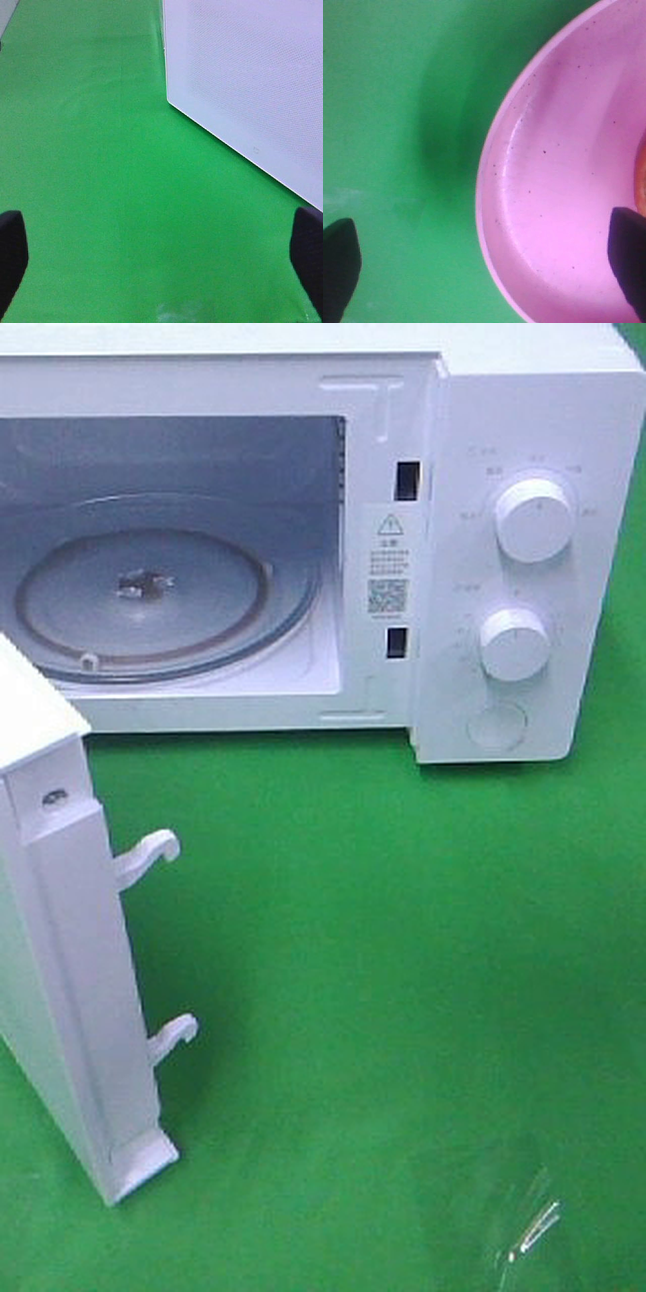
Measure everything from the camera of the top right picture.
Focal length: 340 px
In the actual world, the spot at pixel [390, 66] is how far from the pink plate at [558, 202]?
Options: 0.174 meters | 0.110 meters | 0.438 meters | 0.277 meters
0.110 meters
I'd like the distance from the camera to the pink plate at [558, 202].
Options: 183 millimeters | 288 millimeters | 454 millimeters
183 millimeters
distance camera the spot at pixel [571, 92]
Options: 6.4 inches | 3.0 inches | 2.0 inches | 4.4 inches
6.4 inches
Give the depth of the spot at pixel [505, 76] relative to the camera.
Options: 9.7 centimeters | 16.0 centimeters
16.0 centimeters
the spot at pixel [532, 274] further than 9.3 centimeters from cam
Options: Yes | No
Yes
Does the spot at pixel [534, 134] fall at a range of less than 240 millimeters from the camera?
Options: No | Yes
Yes
